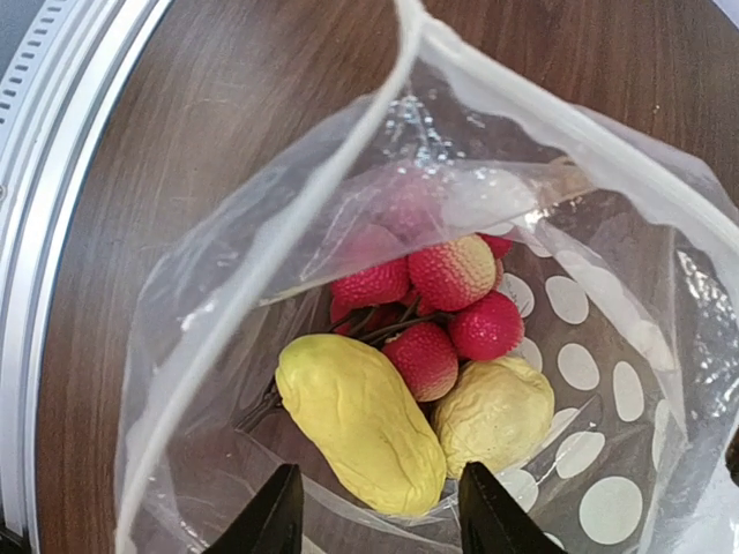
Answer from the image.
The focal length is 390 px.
<question>Do you have the long yellow fruit in sight? Reply YES or NO.</question>
<answer>YES.</answer>
<question>Using depth, how far is the spot at pixel (143, 533) from the spot at pixel (532, 49)? Use mm. No need to be exact.</question>
<answer>Somewhere around 486 mm.</answer>
<question>How much distance separates the camera from the spot at pixel (260, 102)? Use mm. No need to be exact.</question>
<answer>It's about 227 mm away.</answer>
<question>Give the pixel coordinates of a rounder yellow fruit.</question>
<answer>(497, 413)</answer>
